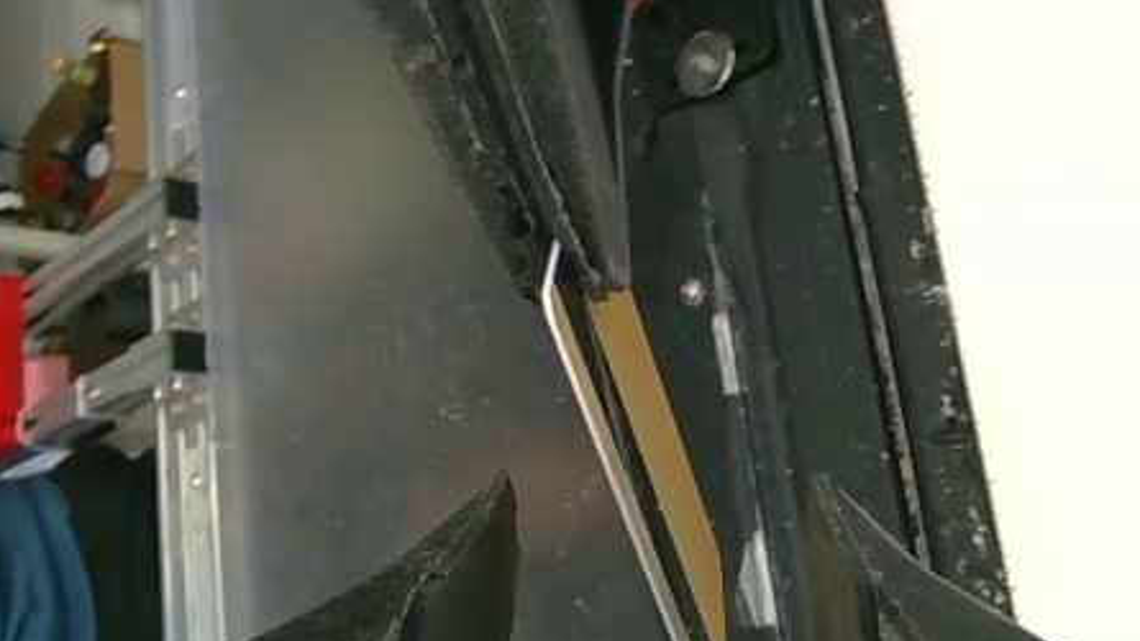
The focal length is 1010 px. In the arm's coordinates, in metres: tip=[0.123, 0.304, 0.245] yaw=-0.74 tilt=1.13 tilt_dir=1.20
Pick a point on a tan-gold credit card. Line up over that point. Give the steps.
Tan-gold credit card: at (605, 352)
Where the gripper would land: (1101, 500)
Offset right in the image ≈ 0.000 m
Offset up in the image ≈ 0.021 m
Image right, in the arm's axes = (cos(yaw), sin(yaw)) = (cos(-0.74), sin(-0.74)) = (0.738, -0.674)
Image up, in the arm's axes = (-sin(yaw), cos(yaw)) = (0.674, 0.738)
Move = offset right * image right + offset up * image up = 0.000 * (0.738, -0.674) + 0.021 * (0.674, 0.738) = (0.014, 0.015) m
New position = tip + move = (0.123, 0.304) + (0.014, 0.015) = (0.137, 0.319) m
Length of the move = sqrt(0.014^2 + 0.015^2) = 0.021 m
Lined up to begin with (within 0.02 m)? 0.021 >= 0.02, so no
